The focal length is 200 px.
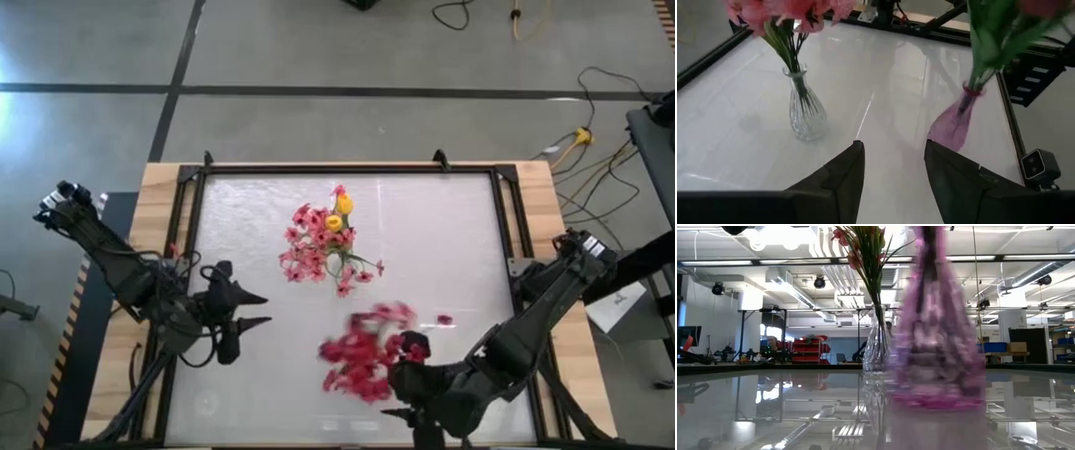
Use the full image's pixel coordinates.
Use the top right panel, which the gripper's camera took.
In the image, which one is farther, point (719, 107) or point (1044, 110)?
point (1044, 110)

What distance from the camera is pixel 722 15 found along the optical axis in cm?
249.0

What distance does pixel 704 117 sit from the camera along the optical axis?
40.1 centimetres

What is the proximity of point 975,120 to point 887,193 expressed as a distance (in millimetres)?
265

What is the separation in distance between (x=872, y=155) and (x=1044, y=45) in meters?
0.73

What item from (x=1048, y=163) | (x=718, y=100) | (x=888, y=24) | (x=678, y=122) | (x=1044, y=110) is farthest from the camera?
(x=1044, y=110)

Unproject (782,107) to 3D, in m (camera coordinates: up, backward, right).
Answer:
(0.014, -0.435, -0.205)

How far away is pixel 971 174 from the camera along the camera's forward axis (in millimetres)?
68

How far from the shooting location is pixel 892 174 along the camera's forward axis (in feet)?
1.17

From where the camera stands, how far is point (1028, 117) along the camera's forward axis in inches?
69.19

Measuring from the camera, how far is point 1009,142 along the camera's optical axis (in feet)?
1.40

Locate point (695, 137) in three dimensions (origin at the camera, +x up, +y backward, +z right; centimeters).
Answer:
(-4.4, -37.3, -34.0)

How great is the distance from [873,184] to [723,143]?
288 mm

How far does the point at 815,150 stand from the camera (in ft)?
1.23

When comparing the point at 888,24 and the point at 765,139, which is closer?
the point at 765,139

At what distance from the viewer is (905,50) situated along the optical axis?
618 millimetres

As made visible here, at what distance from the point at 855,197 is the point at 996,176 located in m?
0.05

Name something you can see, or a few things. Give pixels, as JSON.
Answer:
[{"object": "clear glass vase", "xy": [804, 113]}, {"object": "pink-purple vase", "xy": [954, 124]}]
